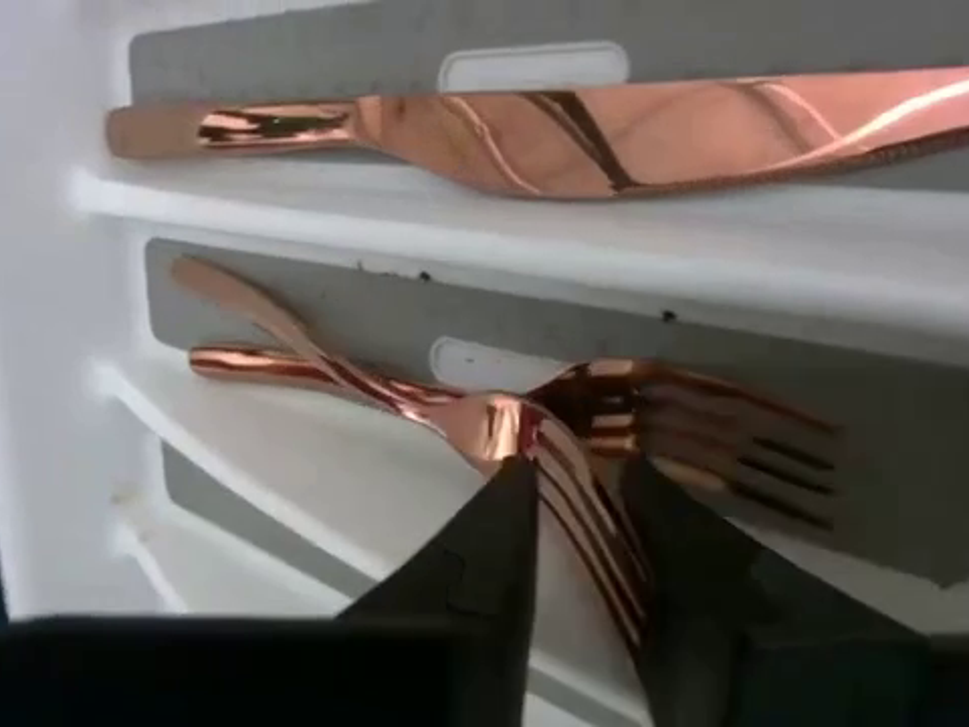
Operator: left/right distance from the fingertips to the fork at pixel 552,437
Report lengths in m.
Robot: 0.003 m left
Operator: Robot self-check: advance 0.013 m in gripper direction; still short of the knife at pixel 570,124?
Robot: Yes
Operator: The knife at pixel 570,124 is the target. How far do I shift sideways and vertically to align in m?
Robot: 0.000 m left / 0.055 m up
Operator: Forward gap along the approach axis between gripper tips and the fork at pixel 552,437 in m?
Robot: 0.015 m
